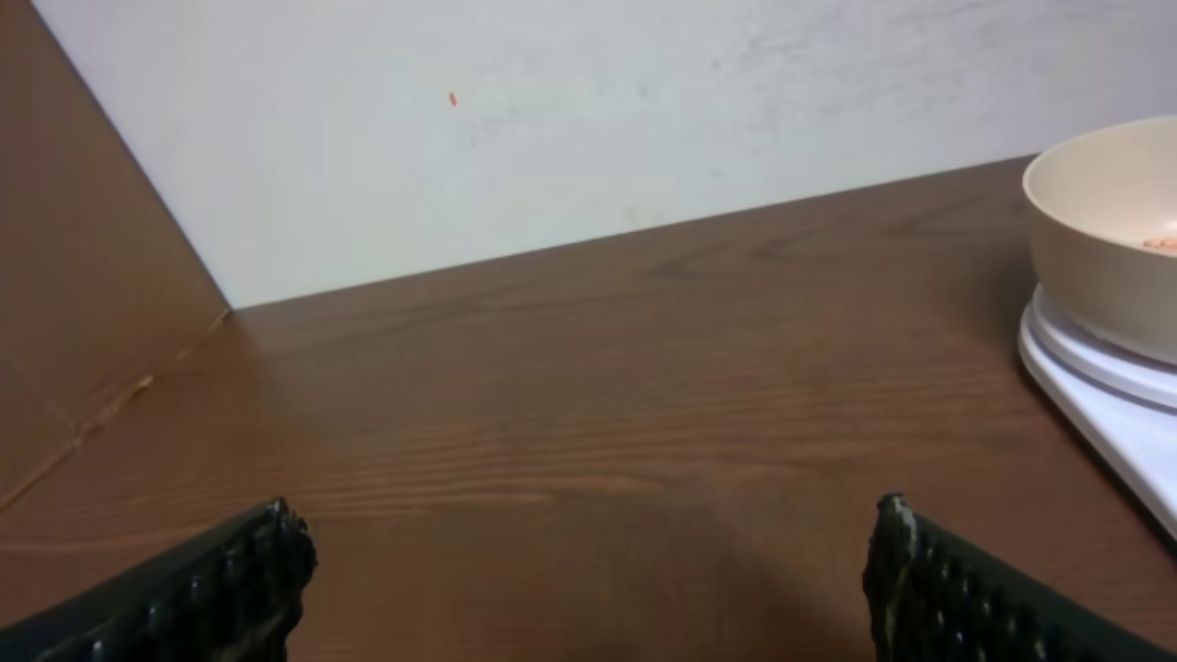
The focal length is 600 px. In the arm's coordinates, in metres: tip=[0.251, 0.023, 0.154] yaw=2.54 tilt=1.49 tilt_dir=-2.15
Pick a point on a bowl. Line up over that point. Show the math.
Bowl: at (1100, 181)
Where the gripper would land: below the image
Gap right in the image ≈ 0.260 m
Gap up in the image ≈ 0.252 m
Image right, in the arm's axes = (cos(yaw), sin(yaw)) = (cos(2.54), sin(2.54)) = (-0.824, 0.566)
Image up, in the arm's axes = (-sin(yaw), cos(yaw)) = (-0.566, -0.824)
Move = gap right * image right + gap up * image up = 0.260 * (-0.824, 0.566) + 0.252 * (-0.566, -0.824) = (-0.357, -0.060) m
New position = tip + move = (0.251, 0.023) + (-0.357, -0.060) = (-0.106, -0.037) m
Length of the move = sqrt((-0.357)^2 + (-0.060)^2) = 0.362 m
Lined up before moving (within 0.02 m)? 0.362 >= 0.02, so no
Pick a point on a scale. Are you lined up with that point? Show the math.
Scale: at (1109, 387)
Where the gripper would land: below the image
Gap right in the image ≈ 0.208 m
Gap up in the image ≈ 0.155 m
Image right, in the arm's axes = (cos(yaw), sin(yaw)) = (cos(2.54), sin(2.54)) = (-0.824, 0.566)
Image up, in the arm's axes = (-sin(yaw), cos(yaw)) = (-0.566, -0.824)
Move = gap right * image right + gap up * image up = 0.208 * (-0.824, 0.566) + 0.155 * (-0.566, -0.824) = (-0.259, -0.010) m
New position = tip + move = (0.251, 0.023) + (-0.259, -0.010) = (-0.008, 0.013) m
Length of the move = sqrt((-0.259)^2 + (-0.010)^2) = 0.259 m
Lined up (within 0.02 m)? 0.259 >= 0.02, so no
